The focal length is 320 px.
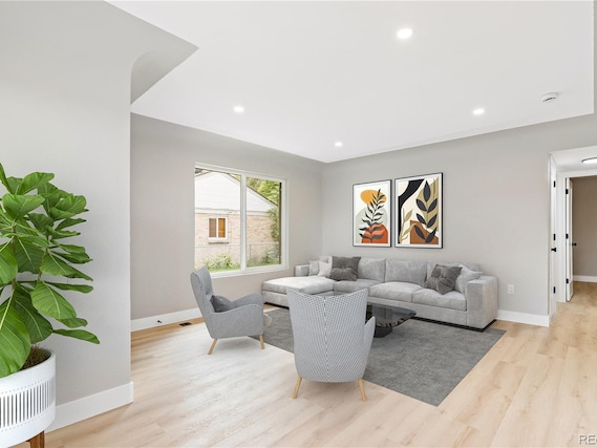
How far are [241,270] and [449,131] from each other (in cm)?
400

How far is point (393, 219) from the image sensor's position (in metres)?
5.93

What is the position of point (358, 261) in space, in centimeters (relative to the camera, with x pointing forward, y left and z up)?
(600, -113, -71)

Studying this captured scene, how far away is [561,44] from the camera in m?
2.40

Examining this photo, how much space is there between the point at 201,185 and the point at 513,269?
4.92 meters

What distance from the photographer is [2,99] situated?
201 centimetres

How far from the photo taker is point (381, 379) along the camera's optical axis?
2.80 m

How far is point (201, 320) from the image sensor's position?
15.6 feet

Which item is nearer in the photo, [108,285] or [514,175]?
[108,285]

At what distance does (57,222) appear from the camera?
7.37ft

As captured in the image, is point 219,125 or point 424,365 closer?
point 424,365

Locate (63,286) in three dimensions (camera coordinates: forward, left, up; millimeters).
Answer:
(1832, 1304, -350)

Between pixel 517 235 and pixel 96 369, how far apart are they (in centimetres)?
521

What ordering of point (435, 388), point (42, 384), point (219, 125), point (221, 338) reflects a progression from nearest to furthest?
point (42, 384) < point (435, 388) < point (221, 338) < point (219, 125)

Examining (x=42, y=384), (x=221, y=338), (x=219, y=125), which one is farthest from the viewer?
(x=219, y=125)

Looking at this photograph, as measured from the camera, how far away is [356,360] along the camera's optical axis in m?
2.42

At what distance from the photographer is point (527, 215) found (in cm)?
447

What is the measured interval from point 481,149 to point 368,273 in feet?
9.08

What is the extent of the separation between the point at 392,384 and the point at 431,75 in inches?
111

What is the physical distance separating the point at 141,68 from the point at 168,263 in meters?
2.66

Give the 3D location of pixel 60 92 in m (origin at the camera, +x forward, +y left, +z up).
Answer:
(2.22, 1.60, 0.88)

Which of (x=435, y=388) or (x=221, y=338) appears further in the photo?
(x=221, y=338)

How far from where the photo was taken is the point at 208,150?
5.13m
